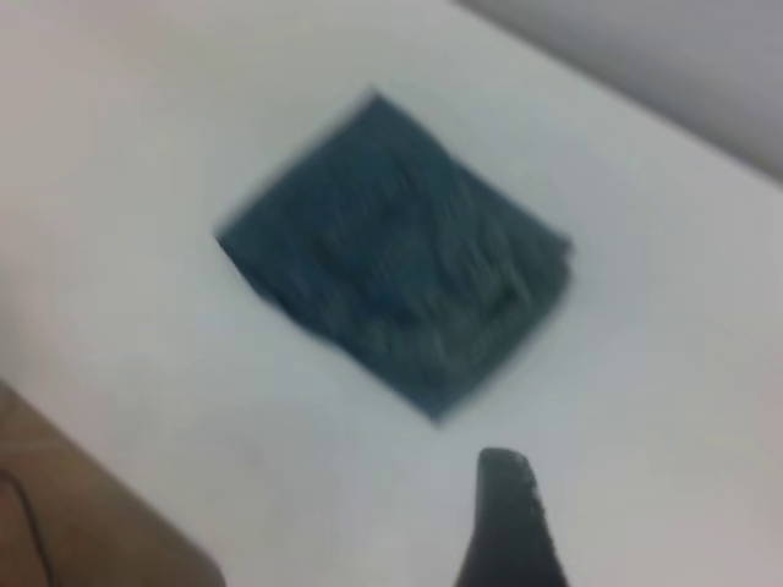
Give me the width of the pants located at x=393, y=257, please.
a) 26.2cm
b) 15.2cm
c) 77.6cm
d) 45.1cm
a) 26.2cm
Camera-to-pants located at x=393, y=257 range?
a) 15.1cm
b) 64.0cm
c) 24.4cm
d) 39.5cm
b) 64.0cm
